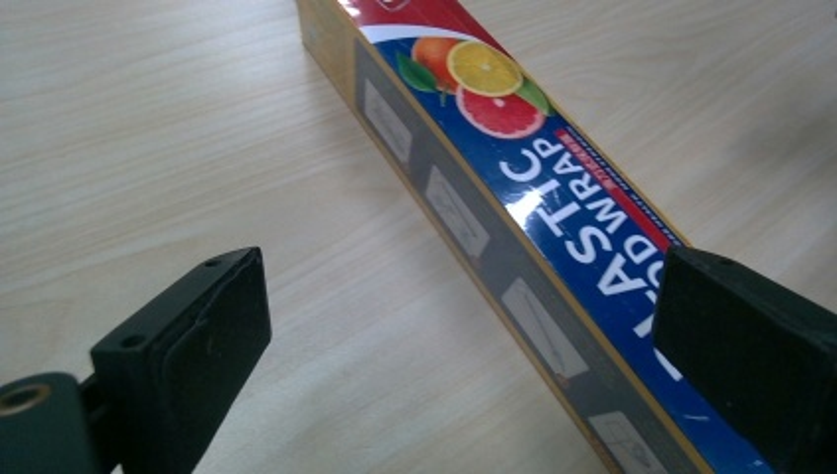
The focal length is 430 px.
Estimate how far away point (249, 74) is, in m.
0.219
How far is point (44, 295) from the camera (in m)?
0.154
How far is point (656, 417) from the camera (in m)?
0.118
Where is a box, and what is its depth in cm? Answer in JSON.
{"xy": [559, 237], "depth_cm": 13.5}
